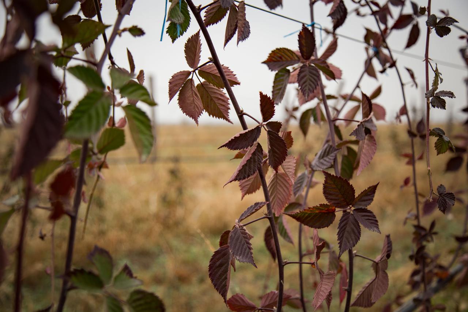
What does the reddish-brown leaf at 38,123 measure lengthwise? Answer in a sentence.
The longest side of the reddish-brown leaf at 38,123 is approximately 9.2 cm.
As seen in the photo, which lies farther from the camera: the reddish-brown leaf at 38,123 or the green leaf at 140,130? Answer in a sentence.
From the camera's viewpoint, the farther of the reddish-brown leaf at 38,123 and the green leaf at 140,130 is the green leaf.
For the log: distance between the green leaf at 140,130 and the reddish-brown leaf at 38,123? Answer in a sentence.
As the crow flies, the green leaf at 140,130 to the reddish-brown leaf at 38,123 is 13.3 cm.
The plant stem at 74,224: how wide? Answer in a sentence.
To grasp the plant stem at 74,224, the gripper must open about 0.7 cm.
